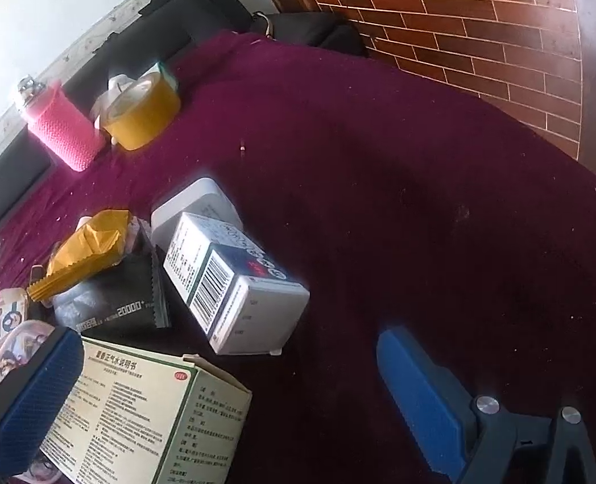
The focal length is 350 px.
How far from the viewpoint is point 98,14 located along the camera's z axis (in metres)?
1.15

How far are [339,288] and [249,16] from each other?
4.874 feet

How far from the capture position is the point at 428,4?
0.64 metres

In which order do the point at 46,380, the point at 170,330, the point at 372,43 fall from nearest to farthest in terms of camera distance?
the point at 46,380
the point at 170,330
the point at 372,43

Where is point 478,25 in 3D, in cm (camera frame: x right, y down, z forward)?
(41.5, -44.6, 57.3)

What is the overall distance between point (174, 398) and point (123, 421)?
0.088 ft

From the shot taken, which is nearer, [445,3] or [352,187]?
[352,187]

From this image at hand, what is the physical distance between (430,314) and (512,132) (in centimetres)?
11.2

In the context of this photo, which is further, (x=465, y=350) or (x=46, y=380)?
(x=465, y=350)

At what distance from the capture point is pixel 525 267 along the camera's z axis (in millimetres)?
121

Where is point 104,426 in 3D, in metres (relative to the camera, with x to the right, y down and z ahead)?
(-0.073, 0.076, 0.110)

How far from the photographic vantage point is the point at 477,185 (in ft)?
0.51

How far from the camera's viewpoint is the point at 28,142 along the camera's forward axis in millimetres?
1132

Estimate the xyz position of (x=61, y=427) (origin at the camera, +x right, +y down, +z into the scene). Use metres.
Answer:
(-0.104, 0.089, 0.118)

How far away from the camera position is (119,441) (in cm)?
10.4

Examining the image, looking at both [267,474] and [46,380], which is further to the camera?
[267,474]

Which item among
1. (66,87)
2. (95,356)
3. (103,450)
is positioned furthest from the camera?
(66,87)

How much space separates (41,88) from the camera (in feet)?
1.23

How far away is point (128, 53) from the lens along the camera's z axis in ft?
3.85

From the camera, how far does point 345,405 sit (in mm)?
124

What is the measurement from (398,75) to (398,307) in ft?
0.58

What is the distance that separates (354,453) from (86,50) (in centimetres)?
175.3

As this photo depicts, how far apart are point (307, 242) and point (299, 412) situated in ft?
0.28
